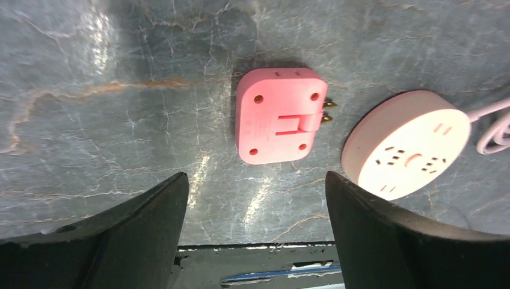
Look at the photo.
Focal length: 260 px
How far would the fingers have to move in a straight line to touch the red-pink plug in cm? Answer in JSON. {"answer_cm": 4.2}
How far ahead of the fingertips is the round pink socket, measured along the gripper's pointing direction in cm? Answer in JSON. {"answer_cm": 4.4}
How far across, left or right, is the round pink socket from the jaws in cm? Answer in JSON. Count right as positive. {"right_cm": 11.4}
